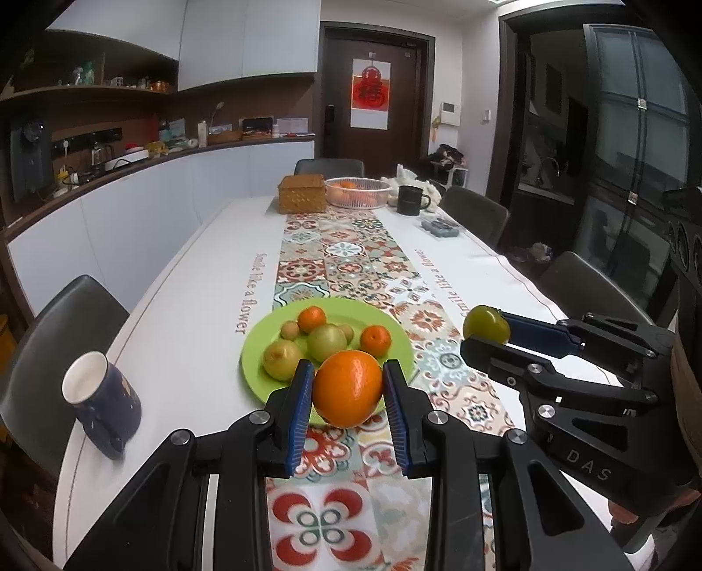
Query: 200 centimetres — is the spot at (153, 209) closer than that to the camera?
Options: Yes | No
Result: Yes
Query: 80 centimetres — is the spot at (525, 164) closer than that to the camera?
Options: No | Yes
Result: No
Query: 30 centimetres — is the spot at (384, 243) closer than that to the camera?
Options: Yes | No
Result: No
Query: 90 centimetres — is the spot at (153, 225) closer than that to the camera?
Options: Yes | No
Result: No
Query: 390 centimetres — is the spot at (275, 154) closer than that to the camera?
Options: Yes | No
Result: Yes
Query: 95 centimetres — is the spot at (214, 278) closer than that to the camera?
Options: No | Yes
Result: Yes
